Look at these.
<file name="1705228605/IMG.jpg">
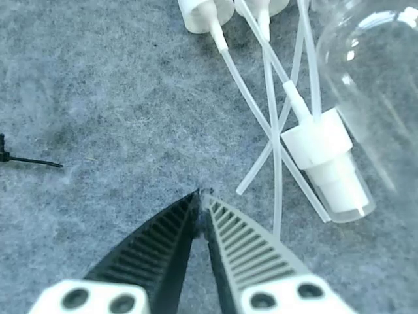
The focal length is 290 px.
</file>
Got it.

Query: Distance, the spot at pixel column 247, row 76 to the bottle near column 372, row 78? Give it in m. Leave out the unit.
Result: 0.051
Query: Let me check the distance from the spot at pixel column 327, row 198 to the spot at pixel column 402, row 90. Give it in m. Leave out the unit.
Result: 0.054
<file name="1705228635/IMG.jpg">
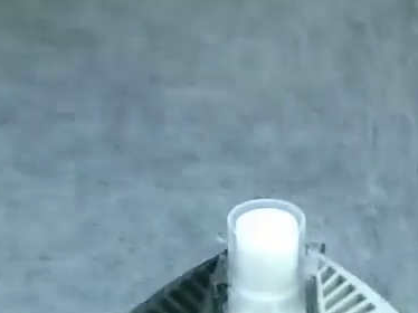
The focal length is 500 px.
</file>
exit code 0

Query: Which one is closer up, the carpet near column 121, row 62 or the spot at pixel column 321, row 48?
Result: spot at pixel column 321, row 48
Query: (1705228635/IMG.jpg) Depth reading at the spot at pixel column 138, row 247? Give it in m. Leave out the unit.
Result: 0.301
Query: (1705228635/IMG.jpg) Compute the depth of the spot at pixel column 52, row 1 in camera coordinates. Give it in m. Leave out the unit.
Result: 0.324
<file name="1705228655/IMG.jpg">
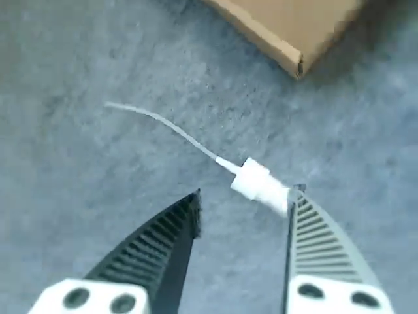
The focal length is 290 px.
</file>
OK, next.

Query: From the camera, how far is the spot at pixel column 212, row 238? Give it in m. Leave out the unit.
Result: 0.210
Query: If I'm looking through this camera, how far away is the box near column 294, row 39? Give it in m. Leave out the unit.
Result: 0.184
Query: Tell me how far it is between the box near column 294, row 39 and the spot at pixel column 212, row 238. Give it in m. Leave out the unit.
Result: 0.143
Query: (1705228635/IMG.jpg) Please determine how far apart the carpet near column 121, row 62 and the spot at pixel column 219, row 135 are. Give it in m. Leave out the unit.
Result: 0.075
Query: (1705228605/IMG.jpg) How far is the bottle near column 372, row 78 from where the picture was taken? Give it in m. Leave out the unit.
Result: 0.122
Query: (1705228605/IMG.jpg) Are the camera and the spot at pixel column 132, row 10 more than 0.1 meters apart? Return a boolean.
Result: True
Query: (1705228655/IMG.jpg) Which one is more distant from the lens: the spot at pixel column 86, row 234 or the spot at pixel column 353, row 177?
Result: spot at pixel column 86, row 234
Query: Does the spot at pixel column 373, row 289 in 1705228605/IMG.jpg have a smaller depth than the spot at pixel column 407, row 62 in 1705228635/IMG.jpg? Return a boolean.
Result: True
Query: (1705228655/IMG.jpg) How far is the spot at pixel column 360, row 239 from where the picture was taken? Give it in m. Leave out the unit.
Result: 0.183
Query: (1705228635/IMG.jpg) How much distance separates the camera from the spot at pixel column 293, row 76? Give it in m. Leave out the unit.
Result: 0.271
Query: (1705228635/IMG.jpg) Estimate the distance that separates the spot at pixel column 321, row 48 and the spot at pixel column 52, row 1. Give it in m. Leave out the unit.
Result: 0.167
